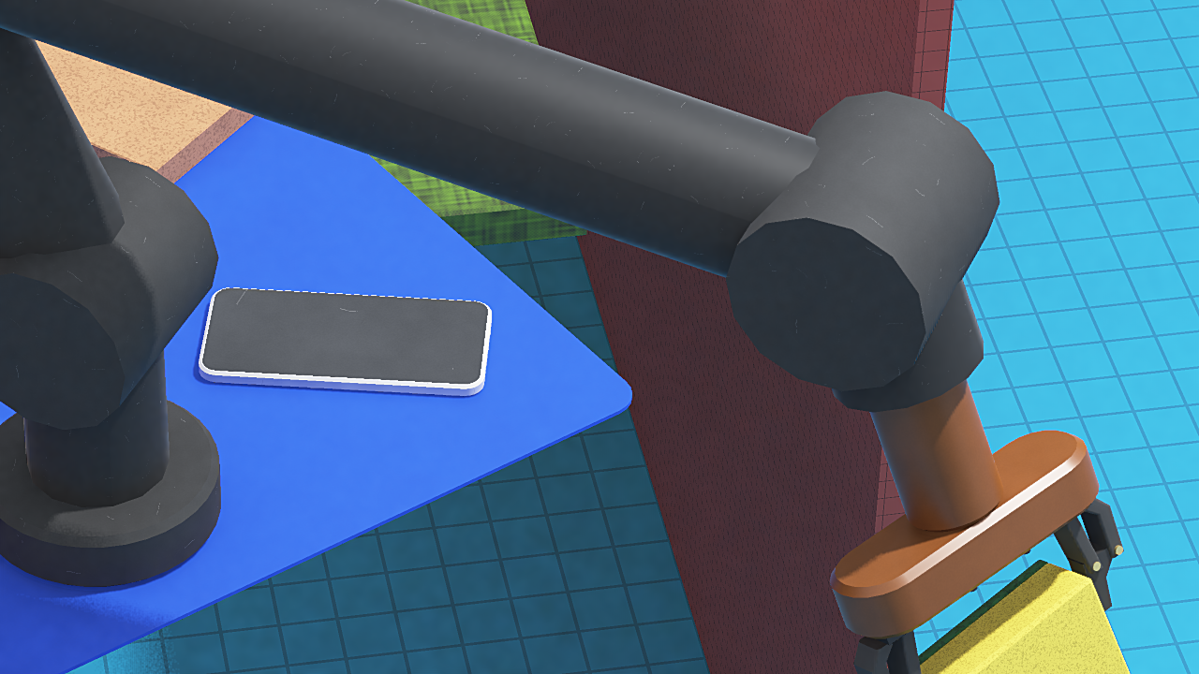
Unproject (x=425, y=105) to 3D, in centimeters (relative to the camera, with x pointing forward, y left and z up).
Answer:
(203.2, 8.0, 10.6)

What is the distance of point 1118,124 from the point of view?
153.29 inches

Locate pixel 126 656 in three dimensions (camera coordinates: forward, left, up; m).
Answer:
(3.347, 0.357, -0.242)

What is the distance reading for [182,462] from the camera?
2.299 m

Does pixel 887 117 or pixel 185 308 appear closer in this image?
pixel 887 117

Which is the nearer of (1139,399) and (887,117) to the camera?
(887,117)

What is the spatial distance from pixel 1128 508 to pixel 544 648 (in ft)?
1.608

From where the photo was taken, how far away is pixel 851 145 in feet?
6.581

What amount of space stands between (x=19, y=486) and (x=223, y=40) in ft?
1.111

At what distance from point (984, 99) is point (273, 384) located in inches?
63.76

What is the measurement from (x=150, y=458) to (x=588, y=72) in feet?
1.224

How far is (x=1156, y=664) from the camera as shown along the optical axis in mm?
3367

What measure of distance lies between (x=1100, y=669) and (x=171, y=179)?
676mm

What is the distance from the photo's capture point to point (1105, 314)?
3.690 m

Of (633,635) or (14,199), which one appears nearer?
(14,199)

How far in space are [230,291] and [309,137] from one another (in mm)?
158

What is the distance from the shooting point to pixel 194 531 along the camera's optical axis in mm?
2283

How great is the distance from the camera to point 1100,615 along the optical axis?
2128 mm

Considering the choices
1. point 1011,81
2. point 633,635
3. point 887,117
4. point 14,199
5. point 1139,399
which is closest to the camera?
point 887,117

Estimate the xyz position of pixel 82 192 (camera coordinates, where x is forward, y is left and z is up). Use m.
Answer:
(2.176, 0.254, 0.071)

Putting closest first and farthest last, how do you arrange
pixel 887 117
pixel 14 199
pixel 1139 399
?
pixel 887 117
pixel 14 199
pixel 1139 399

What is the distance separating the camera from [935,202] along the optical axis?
1995 millimetres

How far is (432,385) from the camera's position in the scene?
94.28 inches
